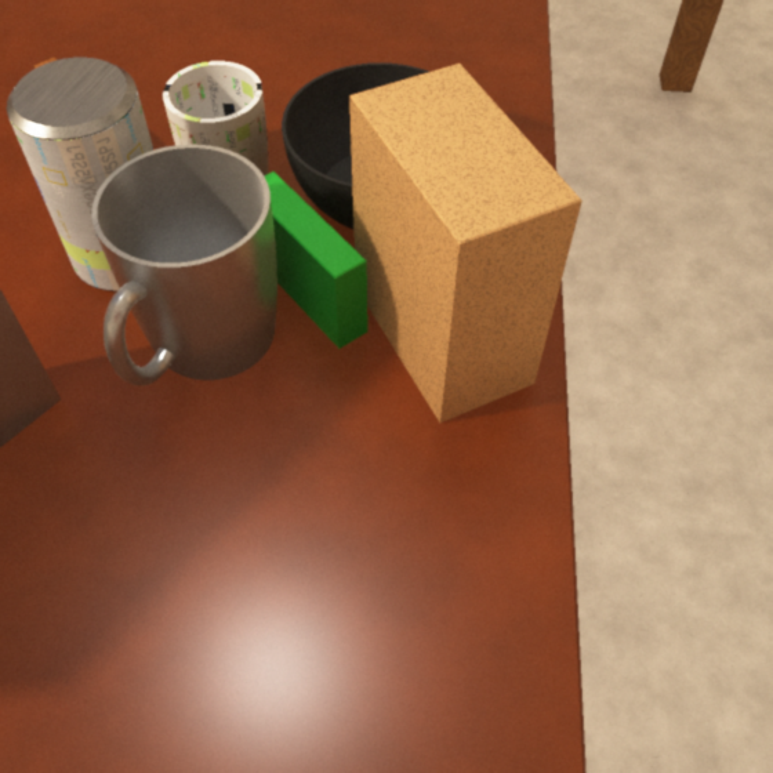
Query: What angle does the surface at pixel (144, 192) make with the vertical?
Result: 1°.
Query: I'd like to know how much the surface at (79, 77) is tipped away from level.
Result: 0°.
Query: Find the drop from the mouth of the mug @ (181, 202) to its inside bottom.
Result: 10.0 cm.
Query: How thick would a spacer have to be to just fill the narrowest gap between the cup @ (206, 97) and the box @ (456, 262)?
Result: 10.8 cm.
